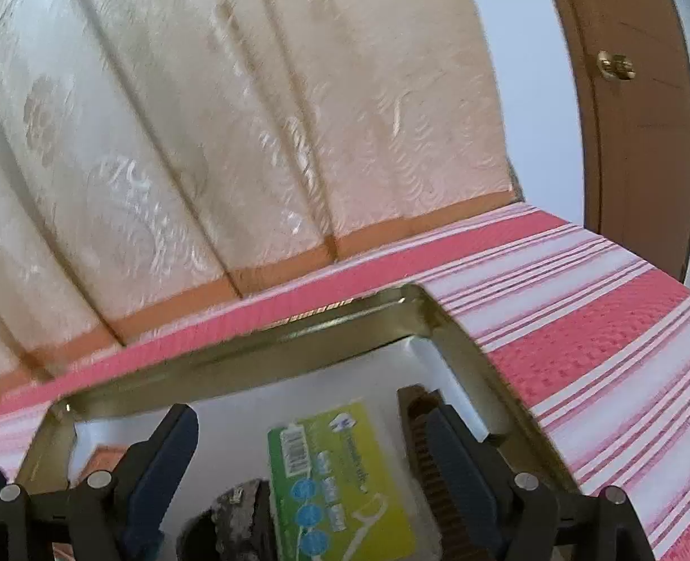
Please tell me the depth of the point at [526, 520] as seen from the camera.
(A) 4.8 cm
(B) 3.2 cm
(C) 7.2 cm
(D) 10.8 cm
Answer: A
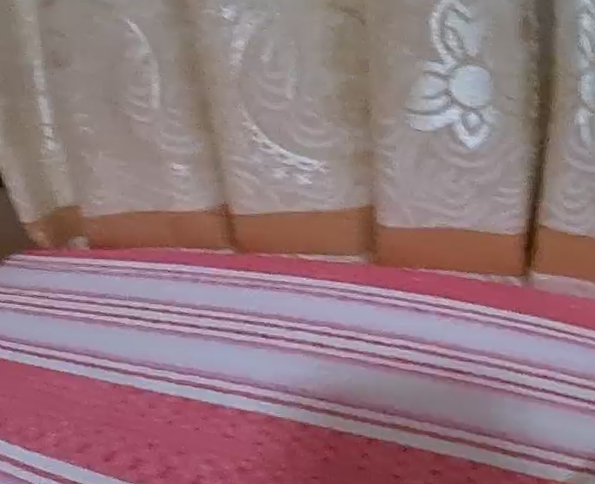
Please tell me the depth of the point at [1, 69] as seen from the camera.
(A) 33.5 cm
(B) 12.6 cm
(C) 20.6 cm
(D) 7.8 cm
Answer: A
